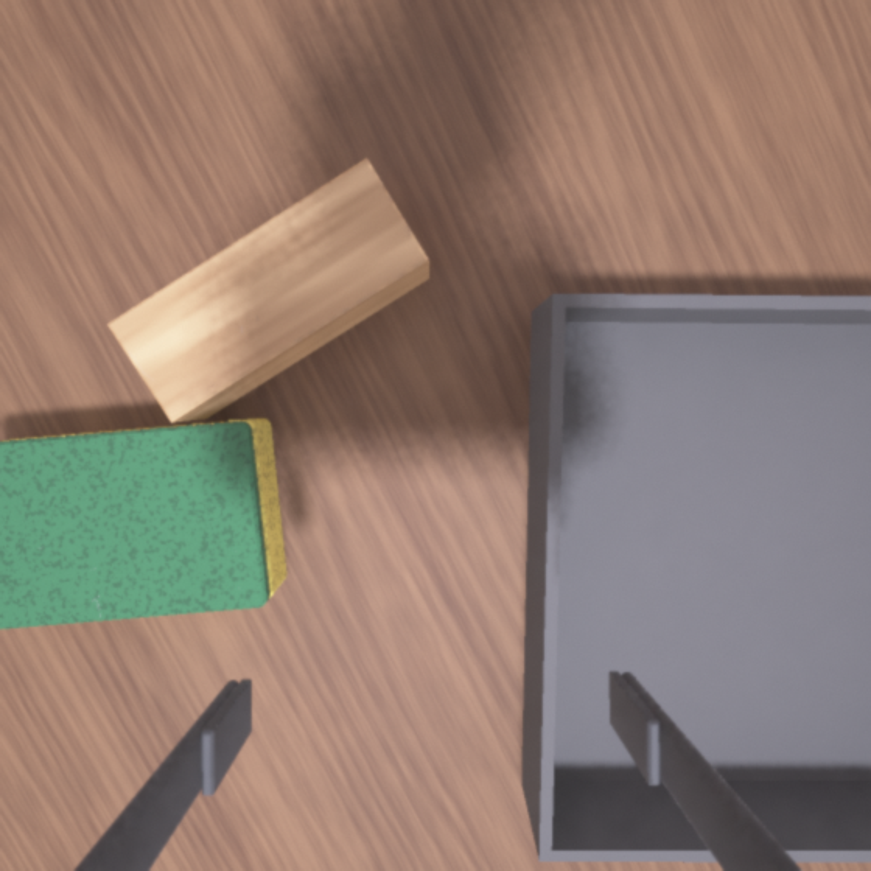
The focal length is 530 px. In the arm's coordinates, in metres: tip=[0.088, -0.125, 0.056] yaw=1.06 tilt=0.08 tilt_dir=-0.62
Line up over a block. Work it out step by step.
Block: pixel (272, 296)
Where the gripper would land: (431, 576)
Gap right in the picture: about -0.049 m
Gap up in the picture: about 0.099 m
Picture right, in the arm's axes = (cos(yaw), sin(yaw)) = (cos(1.06), sin(1.06)) = (0.489, 0.872)
Picture up, in the arm's axes = (-sin(yaw), cos(yaw)) = (-0.872, 0.489)
Move = gap right * picture right + gap up * picture up = -0.049 * (0.489, 0.872) + 0.099 * (-0.872, 0.489) = (-0.110, 0.006) m
Goal = tip + move = (0.088, -0.125) + (-0.110, 0.006) = (-0.022, -0.119) m
Distance to move = sqrt((-0.110)^2 + 0.006^2) = 0.110 m
Lined up before the move (within 0.02 m)? 0.110 >= 0.02, so no
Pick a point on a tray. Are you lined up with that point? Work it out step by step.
Tray: pixel (699, 565)
Where the gripper would land: (431, 576)
Gap right in the picture: about 0.100 m
Gap up in the picture: about 0.003 m
Picture right, in the arm's axes = (cos(yaw), sin(yaw)) = (cos(1.06), sin(1.06)) = (0.489, 0.872)
Picture up, in the arm's axes = (-sin(yaw), cos(yaw)) = (-0.872, 0.489)
Move = gap right * picture right + gap up * picture up = 0.100 * (0.489, 0.872) + 0.003 * (-0.872, 0.489) = (0.046, 0.089) m
Goal = tip + move = (0.088, -0.125) + (0.046, 0.089) = (0.134, -0.036) m
Distance to move = sqrt(0.046^2 + 0.089^2) = 0.100 m
Lined up (within 0.02 m)? 0.100 >= 0.02, so no
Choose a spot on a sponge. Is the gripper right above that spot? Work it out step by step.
Sponge: pixel (139, 523)
Where the gripper would land: (431, 576)
Gap right in the picture: about -0.094 m
Gap up in the picture: about 0.027 m
Picture right, in the arm's axes = (cos(yaw), sin(yaw)) = (cos(1.06), sin(1.06)) = (0.489, 0.872)
Picture up, in the arm's axes = (-sin(yaw), cos(yaw)) = (-0.872, 0.489)
Move = gap right * picture right + gap up * picture up = -0.094 * (0.489, 0.872) + 0.027 * (-0.872, 0.489) = (-0.070, -0.069) m
Goal = tip + move = (0.088, -0.125) + (-0.070, -0.069) = (0.018, -0.194) m
Distance to move = sqrt((-0.070)^2 + (-0.069)^2) = 0.098 m
Lined up (within 0.02 m)? 0.098 >= 0.02, so no
